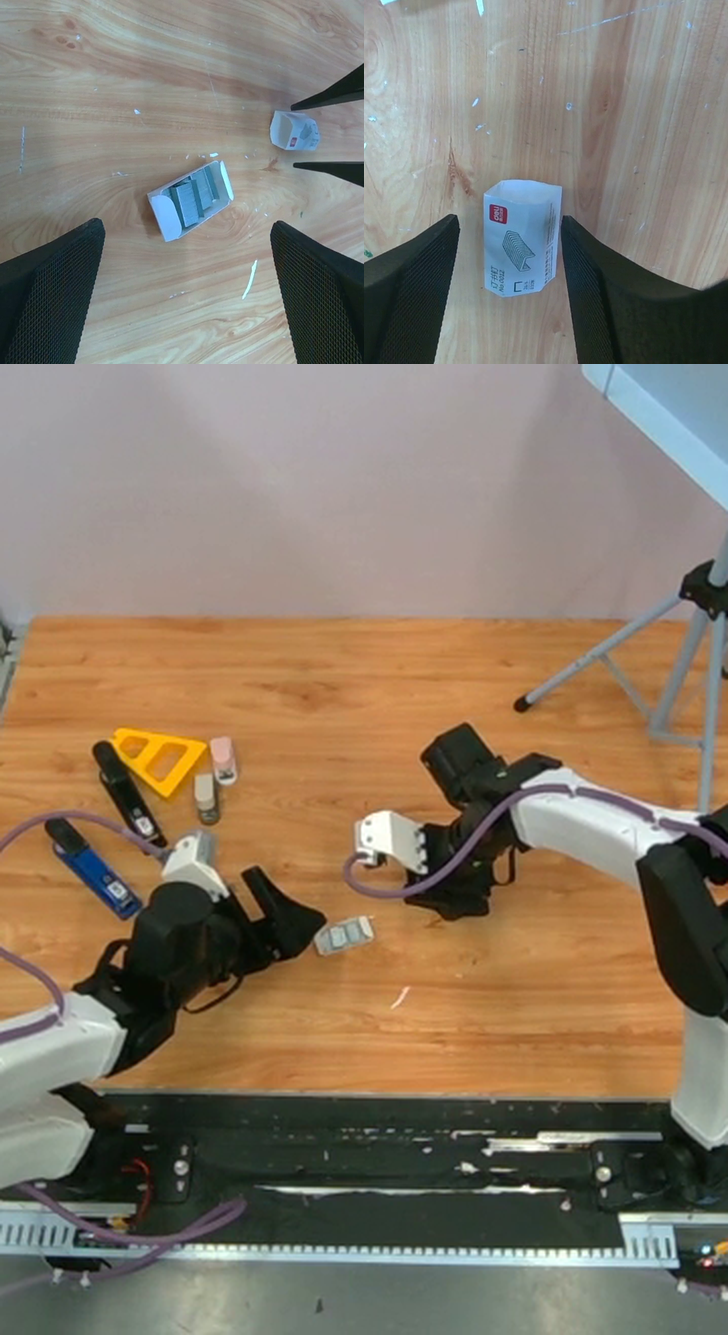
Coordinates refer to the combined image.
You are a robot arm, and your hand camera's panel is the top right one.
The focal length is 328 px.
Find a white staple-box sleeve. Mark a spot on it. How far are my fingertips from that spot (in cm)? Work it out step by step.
Where the fingertips would meet: at (508, 223), depth ≈ 14.9 cm
White staple-box sleeve: at (522, 236), depth ≈ 14.3 cm
Forward = object depth − fingertip depth = 14.3 − 14.9 = -0.6 cm
Right of the fingertips ≈ 0.6 cm
Down from the fingertips ≈ 0.5 cm
Total distance = √(forward² + right² + down²) = √((-0.6)² + 0.6² + 0.5²) = 1.0 cm
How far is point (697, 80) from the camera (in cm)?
13.9
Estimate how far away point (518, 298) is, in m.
0.186
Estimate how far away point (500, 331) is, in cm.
19.7
